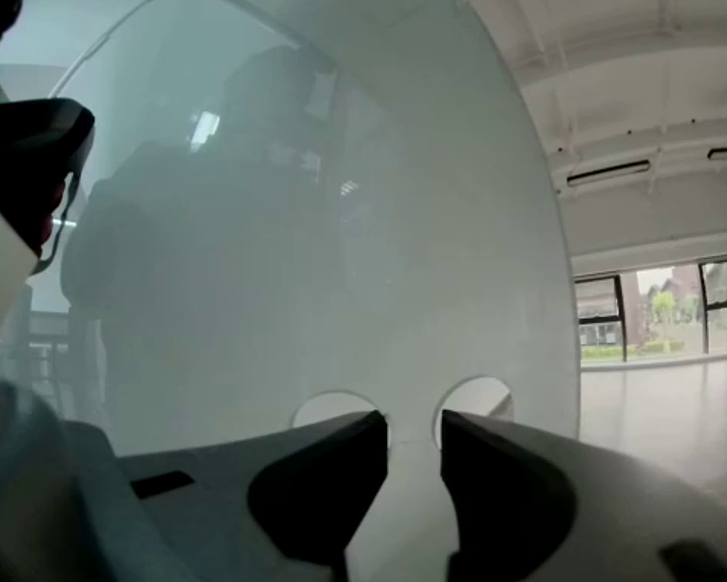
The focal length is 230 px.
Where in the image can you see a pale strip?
(398, 575)

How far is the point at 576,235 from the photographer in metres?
2.964

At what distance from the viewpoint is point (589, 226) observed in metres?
2.775

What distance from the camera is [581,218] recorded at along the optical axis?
2881 mm

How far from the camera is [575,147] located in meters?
2.244

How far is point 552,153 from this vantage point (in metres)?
2.546

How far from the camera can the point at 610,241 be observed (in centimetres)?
247.5

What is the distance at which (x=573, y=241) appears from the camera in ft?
9.865

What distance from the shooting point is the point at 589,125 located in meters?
1.827
